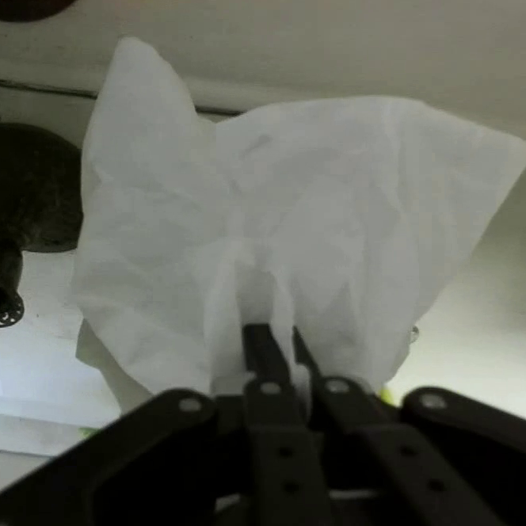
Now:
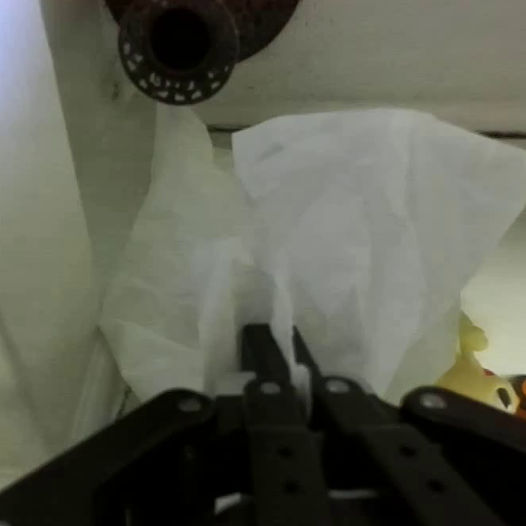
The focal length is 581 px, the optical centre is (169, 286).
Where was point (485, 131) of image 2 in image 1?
hidden
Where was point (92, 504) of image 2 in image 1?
on the gripper
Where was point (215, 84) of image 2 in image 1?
out of view
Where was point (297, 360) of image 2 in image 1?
on the gripper
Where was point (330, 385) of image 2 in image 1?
on the gripper
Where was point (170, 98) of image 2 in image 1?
out of view
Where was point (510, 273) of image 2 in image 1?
hidden
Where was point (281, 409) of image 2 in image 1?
on the gripper
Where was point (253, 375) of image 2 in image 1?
on the gripper
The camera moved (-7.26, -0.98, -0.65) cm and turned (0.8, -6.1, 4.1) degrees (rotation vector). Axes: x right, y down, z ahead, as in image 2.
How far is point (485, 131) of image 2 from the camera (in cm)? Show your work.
Same point in image 1: hidden, so can't triangulate
Depth ≈ 30.8 cm
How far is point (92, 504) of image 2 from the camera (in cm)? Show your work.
Same point in image 1: it moves with the camera, so can't triangulate
Depth ≈ 9.2 cm
